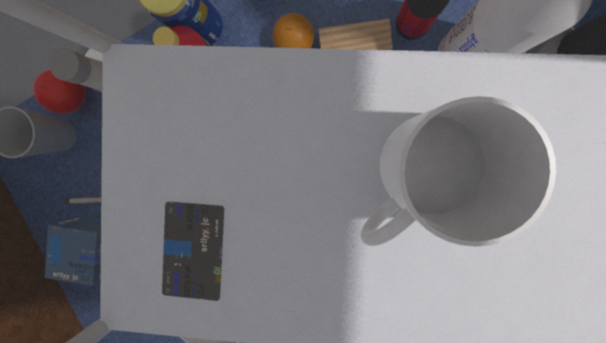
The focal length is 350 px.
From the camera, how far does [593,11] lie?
1.835 feet

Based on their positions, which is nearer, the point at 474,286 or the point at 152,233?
the point at 474,286

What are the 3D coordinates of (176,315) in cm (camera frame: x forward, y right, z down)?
(31.5, -11.5, 13.1)

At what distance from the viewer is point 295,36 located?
54.6 cm

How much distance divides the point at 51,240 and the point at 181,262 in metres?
0.27

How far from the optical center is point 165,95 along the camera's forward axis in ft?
1.00

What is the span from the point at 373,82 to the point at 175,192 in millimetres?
196

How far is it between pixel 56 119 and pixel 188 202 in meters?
0.48

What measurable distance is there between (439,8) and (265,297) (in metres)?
0.43

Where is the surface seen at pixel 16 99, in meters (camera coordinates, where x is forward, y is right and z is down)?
(1.321, -1.084, -0.273)

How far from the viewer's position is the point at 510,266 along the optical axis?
28.5cm

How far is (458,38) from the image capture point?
486mm

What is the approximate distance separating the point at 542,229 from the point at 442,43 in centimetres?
37.8

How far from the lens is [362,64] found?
0.29 m

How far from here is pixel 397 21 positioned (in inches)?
22.54

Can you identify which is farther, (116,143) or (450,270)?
(116,143)

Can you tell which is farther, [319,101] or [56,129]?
[56,129]

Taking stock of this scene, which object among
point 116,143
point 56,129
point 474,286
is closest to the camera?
point 474,286

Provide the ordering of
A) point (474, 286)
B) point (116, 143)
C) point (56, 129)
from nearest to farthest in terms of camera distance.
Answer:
point (474, 286) < point (116, 143) < point (56, 129)

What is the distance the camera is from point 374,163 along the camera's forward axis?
0.952 ft

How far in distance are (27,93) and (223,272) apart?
144.8cm

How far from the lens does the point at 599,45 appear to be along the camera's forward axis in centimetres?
37.9

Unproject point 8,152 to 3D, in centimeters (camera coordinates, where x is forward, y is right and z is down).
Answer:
(57.1, -48.3, -3.1)
